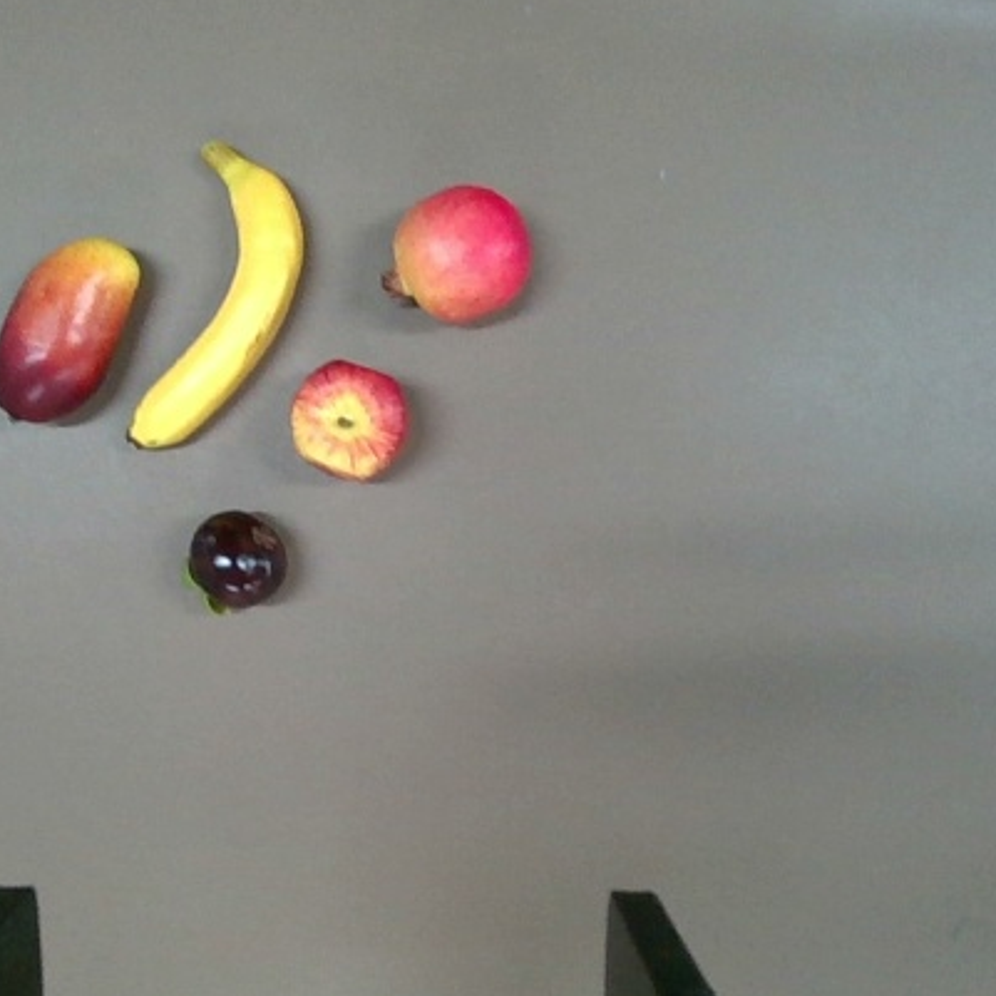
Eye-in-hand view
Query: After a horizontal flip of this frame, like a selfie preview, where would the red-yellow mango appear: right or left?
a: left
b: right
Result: b
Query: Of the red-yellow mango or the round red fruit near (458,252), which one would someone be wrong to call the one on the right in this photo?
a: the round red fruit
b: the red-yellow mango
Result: b
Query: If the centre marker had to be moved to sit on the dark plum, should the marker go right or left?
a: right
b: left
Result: b
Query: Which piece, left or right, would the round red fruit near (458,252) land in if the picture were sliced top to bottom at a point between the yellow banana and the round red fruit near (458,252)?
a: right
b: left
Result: a
